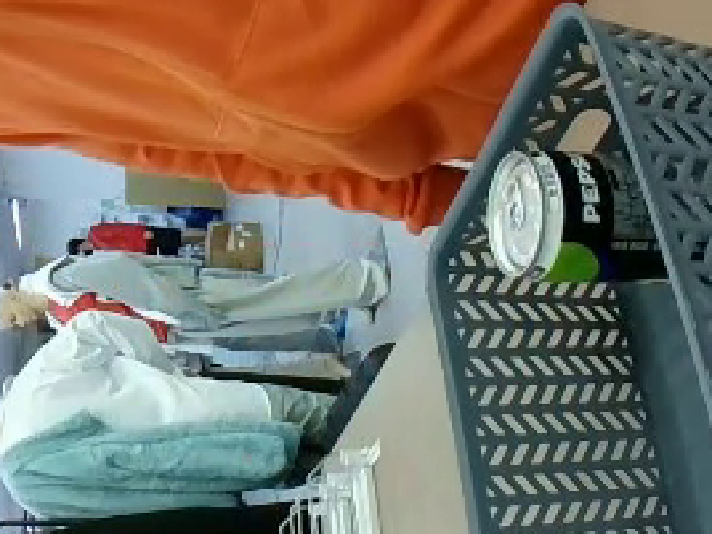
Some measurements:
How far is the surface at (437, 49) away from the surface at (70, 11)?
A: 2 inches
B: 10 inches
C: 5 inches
B: 10 inches
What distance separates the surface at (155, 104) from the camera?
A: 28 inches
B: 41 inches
A: 28 inches
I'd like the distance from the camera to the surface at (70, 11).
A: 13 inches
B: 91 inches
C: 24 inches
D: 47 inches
C: 24 inches
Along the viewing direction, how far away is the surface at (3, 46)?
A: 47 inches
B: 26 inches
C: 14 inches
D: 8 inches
B: 26 inches
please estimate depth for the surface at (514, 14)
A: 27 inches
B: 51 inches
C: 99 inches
A: 27 inches
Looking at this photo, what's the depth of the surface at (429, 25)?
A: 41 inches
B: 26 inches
B: 26 inches
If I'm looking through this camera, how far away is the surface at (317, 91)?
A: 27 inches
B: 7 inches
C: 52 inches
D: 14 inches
A: 27 inches
